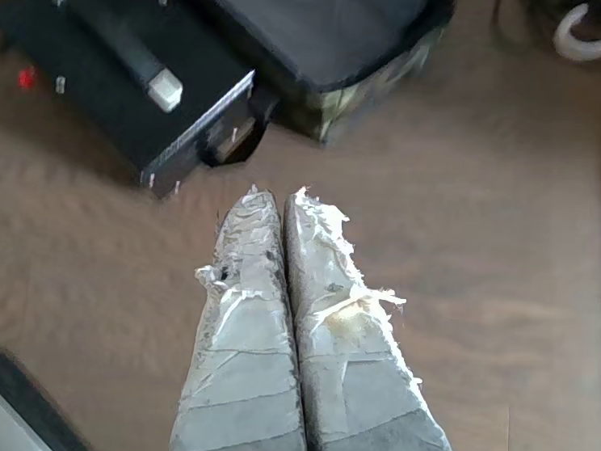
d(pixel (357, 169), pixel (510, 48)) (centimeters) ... 28.1
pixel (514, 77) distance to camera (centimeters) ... 76.3
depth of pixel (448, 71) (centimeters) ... 75.3
